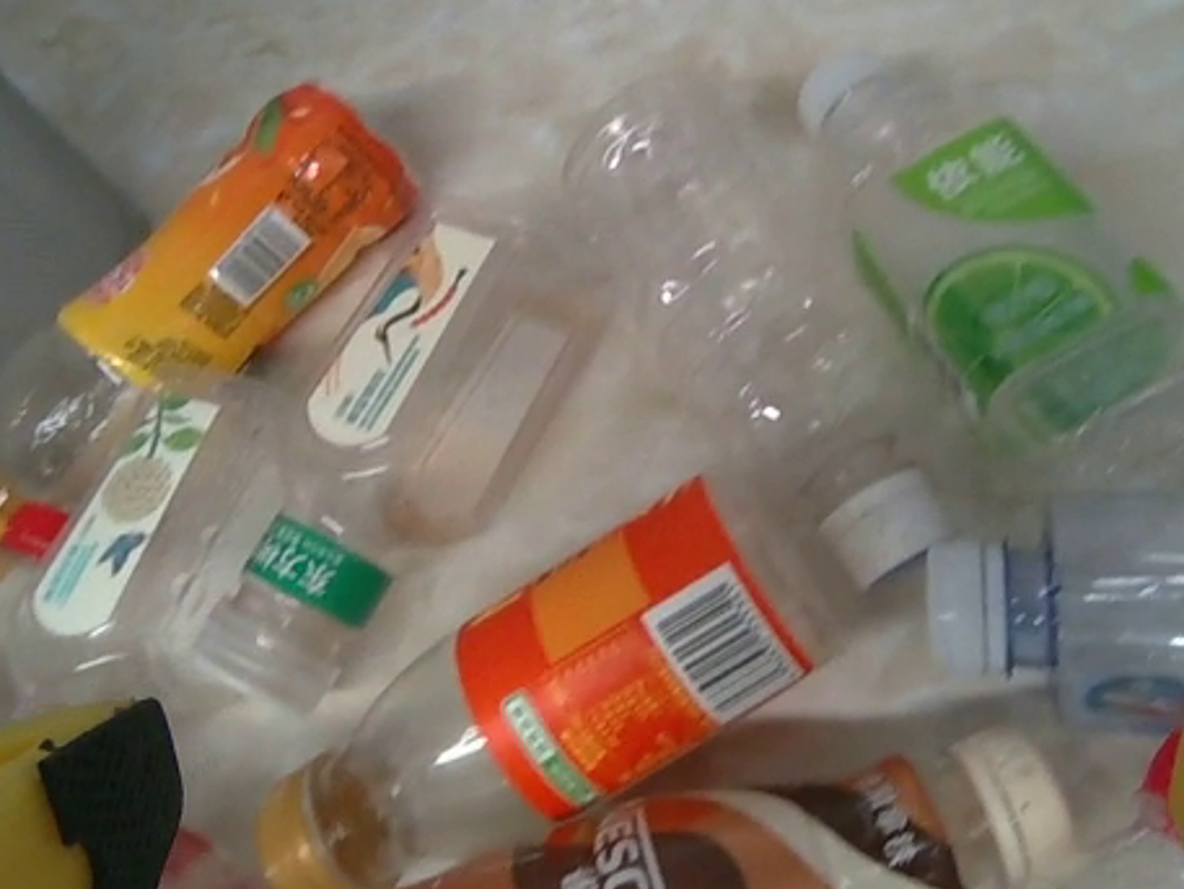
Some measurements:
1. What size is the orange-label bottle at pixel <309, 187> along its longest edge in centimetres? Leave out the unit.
11.9
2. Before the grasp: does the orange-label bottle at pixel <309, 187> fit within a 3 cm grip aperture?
no
